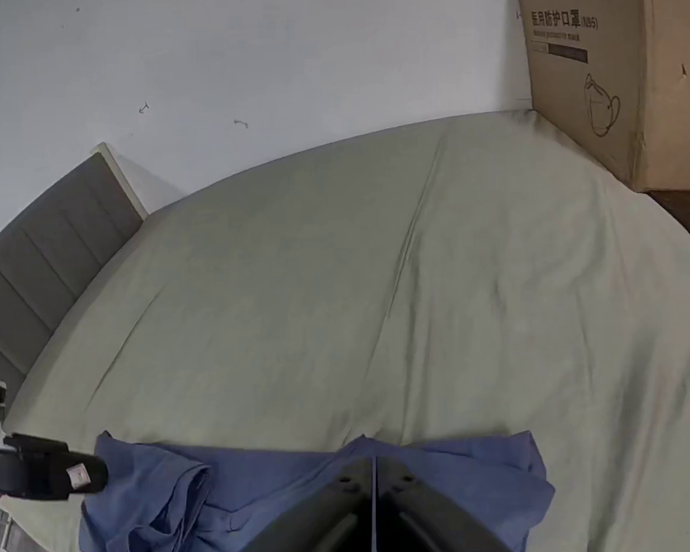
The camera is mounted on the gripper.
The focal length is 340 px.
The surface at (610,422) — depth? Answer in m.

About 0.196 m.

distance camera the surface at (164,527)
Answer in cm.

About 21.9 cm.

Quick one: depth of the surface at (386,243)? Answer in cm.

About 48.0 cm.

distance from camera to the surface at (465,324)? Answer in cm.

About 32.4 cm.

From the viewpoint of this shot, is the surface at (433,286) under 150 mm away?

Nope.

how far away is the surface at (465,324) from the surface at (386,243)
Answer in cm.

About 19.4 cm.

